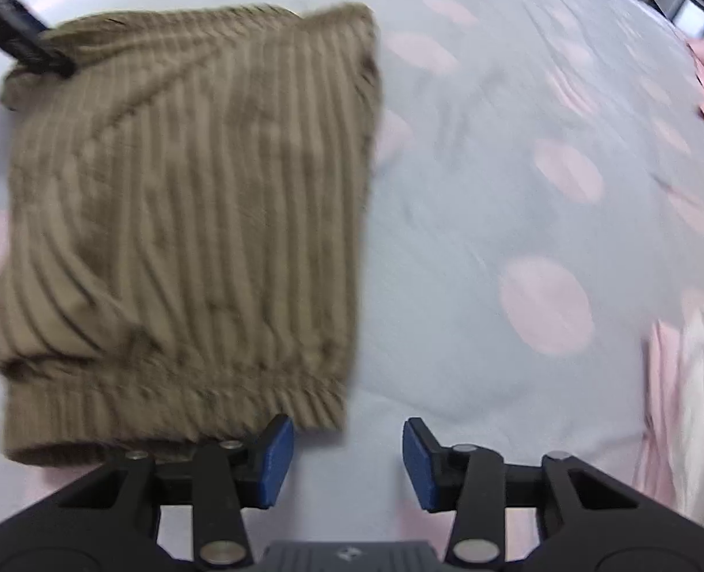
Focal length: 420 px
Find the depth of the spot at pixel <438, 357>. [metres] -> 0.215 m from the camera.
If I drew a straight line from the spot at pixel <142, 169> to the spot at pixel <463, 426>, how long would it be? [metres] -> About 0.207 m.
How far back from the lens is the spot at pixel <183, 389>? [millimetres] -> I'd estimate 151 mm.
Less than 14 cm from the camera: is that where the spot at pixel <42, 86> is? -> nope
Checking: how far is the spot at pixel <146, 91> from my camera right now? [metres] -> Estimated at 0.233 m.
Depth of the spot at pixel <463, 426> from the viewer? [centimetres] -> The depth is 19.9 cm.
